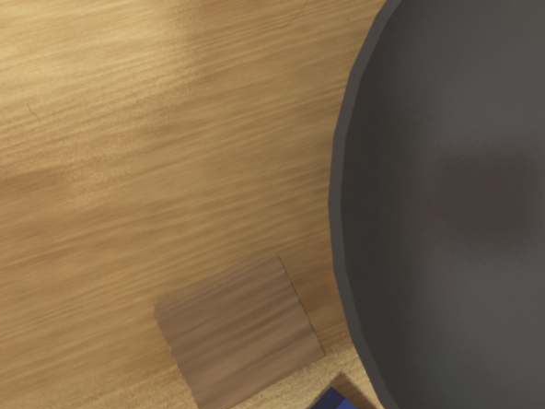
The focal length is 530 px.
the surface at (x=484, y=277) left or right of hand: Right.
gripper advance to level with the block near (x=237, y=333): 3.8 cm.
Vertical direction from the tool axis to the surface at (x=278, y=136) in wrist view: Up.
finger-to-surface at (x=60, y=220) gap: 8.6 cm.
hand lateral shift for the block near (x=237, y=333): Left: 0.3 cm.
